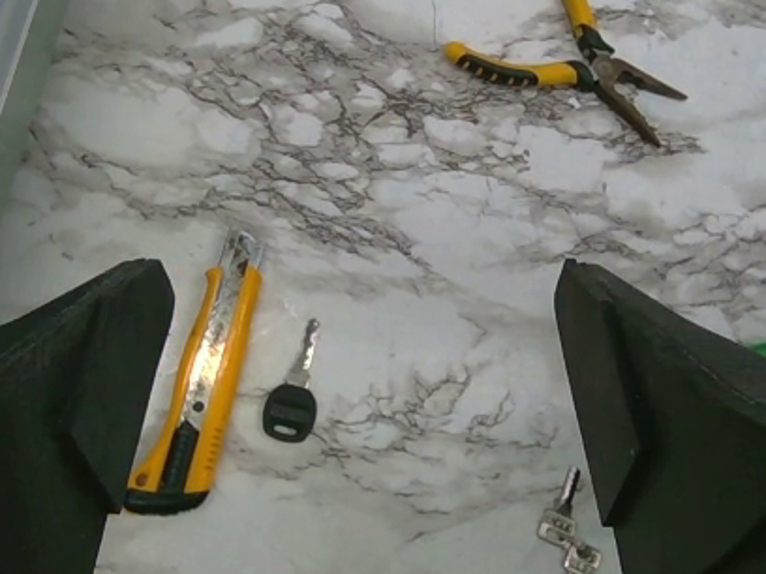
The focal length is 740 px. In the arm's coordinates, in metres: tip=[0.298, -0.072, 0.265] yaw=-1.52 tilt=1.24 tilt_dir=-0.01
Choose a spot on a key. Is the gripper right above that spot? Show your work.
Key: at (290, 407)
Spot straight below the gripper: (291, 391)
Error right in the picture ≈ 0.000 m
Error up in the picture ≈ -0.009 m
Picture right, in the arm's axes = (cos(yaw), sin(yaw)) = (cos(-1.52), sin(-1.52)) = (0.051, -0.999)
Picture up, in the arm's axes = (-sin(yaw), cos(yaw)) = (0.999, 0.051)
Move = error right × picture right + error up × picture up = 0.000 × (0.051, -0.999) + (-0.009) × (0.999, 0.051) = (-0.009, 0.000) m
New position = tip + move = (0.298, -0.072) + (-0.009, 0.000) = (0.289, -0.072) m
Length of the move = √((-0.009)² + 0.000²) = 0.009 m
Lined up (within 0.02 m)? 0.009 < 0.02, so yes
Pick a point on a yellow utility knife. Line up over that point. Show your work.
Yellow utility knife: at (173, 479)
Spot straight below the gripper: (291, 391)
Error right in the picture ≈ -0.053 m
Error up in the picture ≈ -0.042 m
Picture right, in the arm's axes = (cos(yaw), sin(yaw)) = (cos(-1.52), sin(-1.52)) = (0.051, -0.999)
Picture up, in the arm's axes = (-sin(yaw), cos(yaw)) = (0.999, 0.051)
Move = error right × picture right + error up × picture up = -0.053 × (0.051, -0.999) + (-0.042) × (0.999, 0.051) = (-0.045, 0.051) m
New position = tip + move = (0.298, -0.072) + (-0.045, 0.051) = (0.253, -0.021) m
Length of the move = √((-0.045)² + 0.051²) = 0.068 m
Lined up already (within 0.02 m)? 0.068 ≥ 0.02, so no
